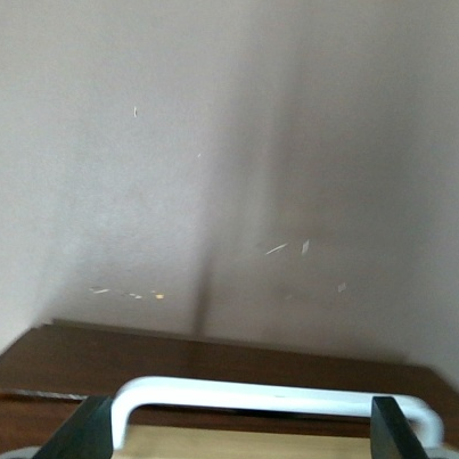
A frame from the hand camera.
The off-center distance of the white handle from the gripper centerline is 47mm left.
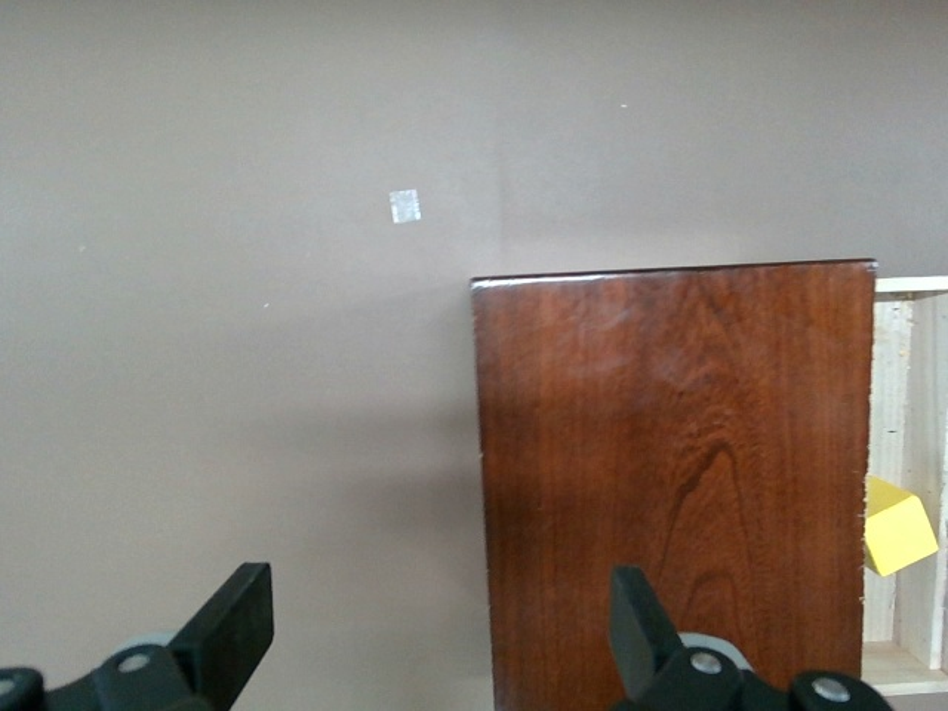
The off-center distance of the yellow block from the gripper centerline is 326mm right.
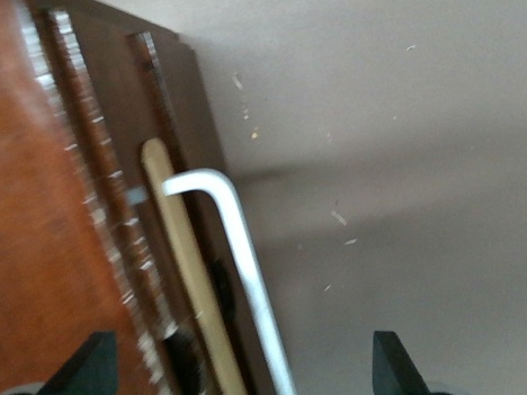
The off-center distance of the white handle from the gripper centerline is 21mm left.
